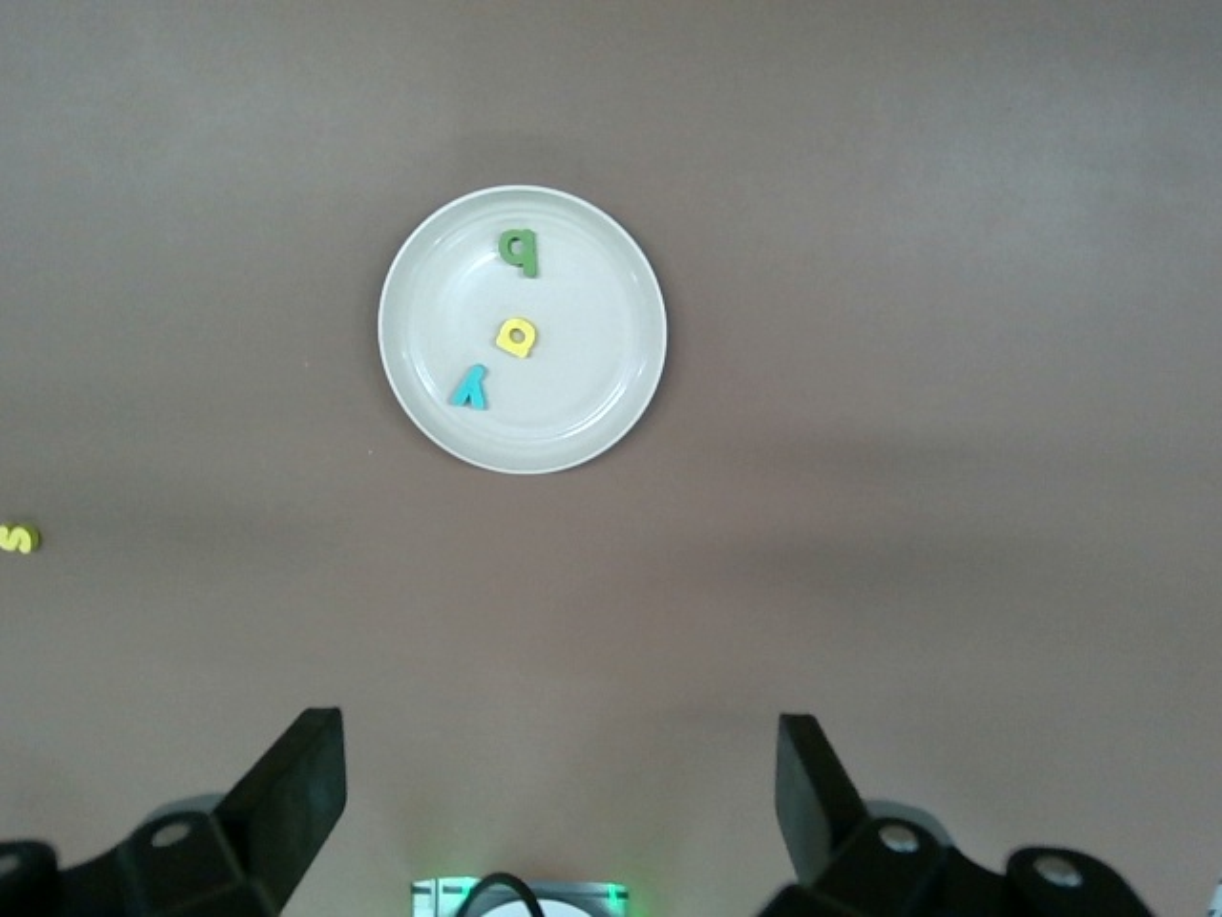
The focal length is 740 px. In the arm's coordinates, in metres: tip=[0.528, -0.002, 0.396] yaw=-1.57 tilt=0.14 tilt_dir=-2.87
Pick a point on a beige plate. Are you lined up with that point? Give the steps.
Beige plate: at (592, 383)
Where the gripper would land: (575, 412)
Offset right in the picture ≈ 0.013 m
Offset up in the picture ≈ 0.022 m
Picture right, in the arm's axes = (cos(yaw), sin(yaw)) = (cos(-1.57), sin(-1.57)) = (0.001, -1.000)
Picture up, in the arm's axes = (-sin(yaw), cos(yaw)) = (1.000, 0.001)
Move = offset right × picture right + offset up × picture up = 0.013 × (0.001, -1.000) + 0.022 × (1.000, 0.001) = (0.022, -0.013) m
Target = tip + move = (0.528, -0.002) + (0.022, -0.013) = (0.550, -0.015) m
Distance to move = √(0.022² + (-0.013)²) = 0.026 m
Lined up (within 0.02 m)? 0.026 ≥ 0.02, so no
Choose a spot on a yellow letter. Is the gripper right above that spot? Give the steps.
Yellow letter: at (516, 339)
Where the gripper would land: (575, 412)
Offset right in the picture ≈ -0.041 m
Offset up in the picture ≈ 0.054 m
Picture right, in the arm's axes = (cos(yaw), sin(yaw)) = (cos(-1.57), sin(-1.57)) = (0.001, -1.000)
Picture up, in the arm's axes = (-sin(yaw), cos(yaw)) = (1.000, 0.001)
Move = offset right × picture right + offset up × picture up = -0.041 × (0.001, -1.000) + 0.054 × (1.000, 0.001) = (0.054, 0.041) m
Target = tip + move = (0.528, -0.002) + (0.054, 0.041) = (0.582, 0.039) m
Distance to move = √(0.054² + 0.041²) = 0.068 m
Lined up (within 0.02 m)? 0.068 ≥ 0.02, so no
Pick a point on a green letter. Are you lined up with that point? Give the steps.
Green letter: at (516, 249)
Where the gripper would land: (575, 412)
Offset right in the picture ≈ -0.039 m
Offset up in the picture ≈ 0.116 m
Picture right, in the arm's axes = (cos(yaw), sin(yaw)) = (cos(-1.57), sin(-1.57)) = (0.001, -1.000)
Picture up, in the arm's axes = (-sin(yaw), cos(yaw)) = (1.000, 0.001)
Move = offset right × picture right + offset up × picture up = -0.039 × (0.001, -1.000) + 0.116 × (1.000, 0.001) = (0.116, 0.039) m
Target = tip + move = (0.528, -0.002) + (0.116, 0.039) = (0.644, 0.037) m
Distance to move = √(0.116² + 0.039²) = 0.122 m
Lined up (within 0.02 m)? 0.122 ≥ 0.02, so no
